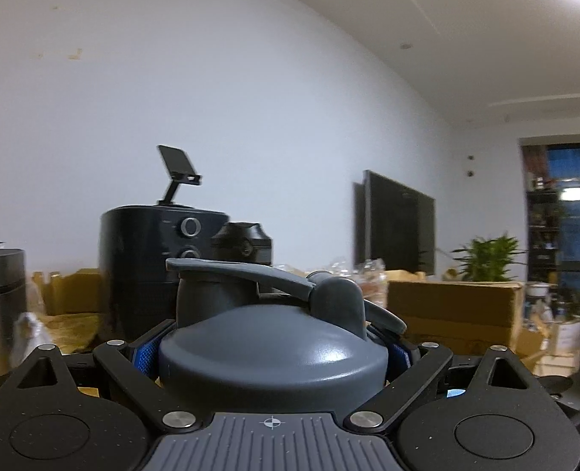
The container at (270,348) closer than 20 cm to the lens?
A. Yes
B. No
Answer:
A
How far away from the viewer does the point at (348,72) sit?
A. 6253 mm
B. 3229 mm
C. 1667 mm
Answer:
C
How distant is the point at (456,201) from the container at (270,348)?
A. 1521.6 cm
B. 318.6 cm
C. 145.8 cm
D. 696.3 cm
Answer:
B
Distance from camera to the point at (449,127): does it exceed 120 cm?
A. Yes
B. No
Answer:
A
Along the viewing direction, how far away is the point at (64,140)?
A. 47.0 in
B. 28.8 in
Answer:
B
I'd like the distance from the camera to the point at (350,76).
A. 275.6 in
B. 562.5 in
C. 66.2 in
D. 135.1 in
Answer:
C
